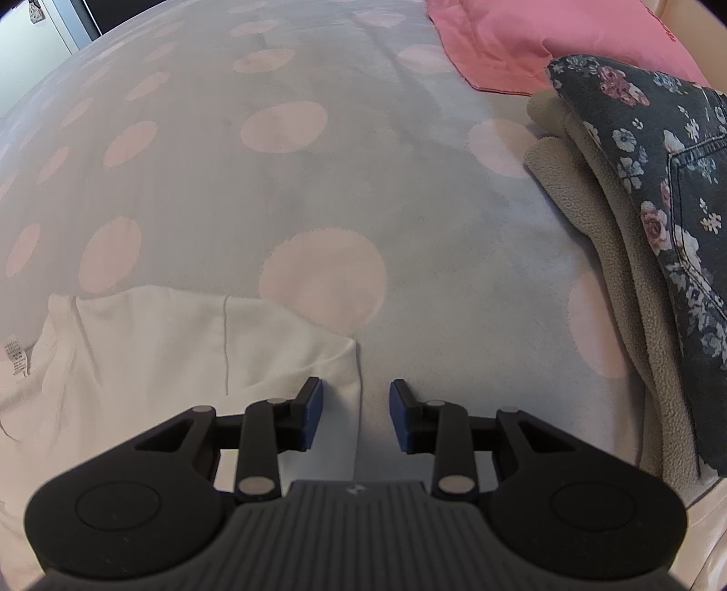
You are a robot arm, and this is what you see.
[request] Depth reading at the spot at (x=546, y=413) (m)?
[reply] Somewhere near 0.160 m.
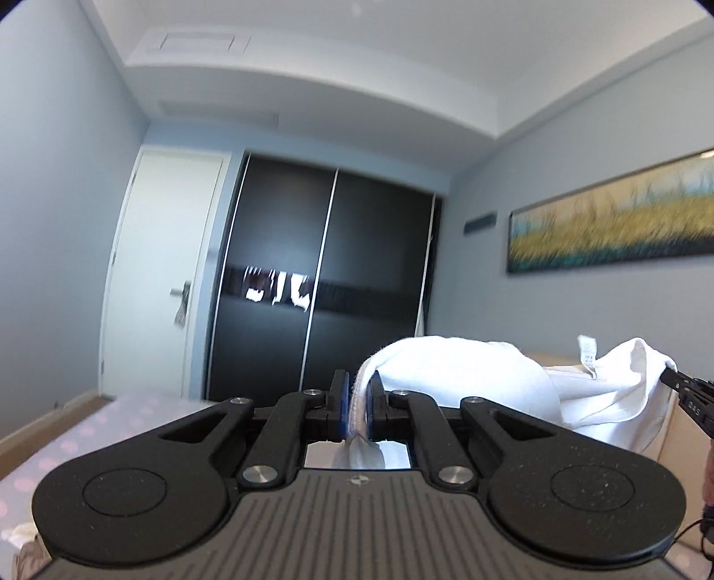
[request] Depth reading at the spot at (x=517, y=185) (m)?
[reply] Somewhere near 1.996 m.
